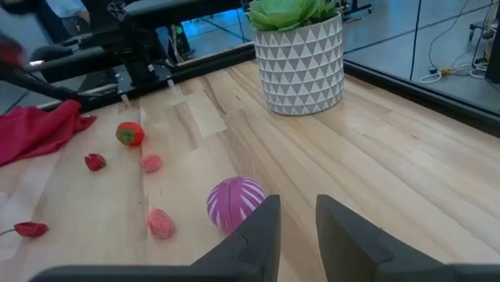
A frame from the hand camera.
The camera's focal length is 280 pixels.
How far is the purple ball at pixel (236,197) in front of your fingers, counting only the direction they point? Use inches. roughly 5.0 in
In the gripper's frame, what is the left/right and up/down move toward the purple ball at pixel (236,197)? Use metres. left: 0.046 m and down: 0.068 m
